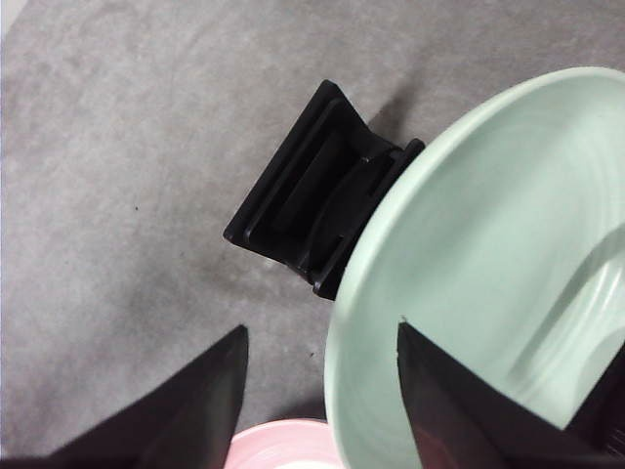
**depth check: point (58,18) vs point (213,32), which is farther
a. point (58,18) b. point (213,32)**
a

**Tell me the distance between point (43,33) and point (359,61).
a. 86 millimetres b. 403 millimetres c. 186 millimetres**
b

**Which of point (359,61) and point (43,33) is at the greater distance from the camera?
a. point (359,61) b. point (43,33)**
b

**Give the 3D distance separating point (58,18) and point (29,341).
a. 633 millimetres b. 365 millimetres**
b

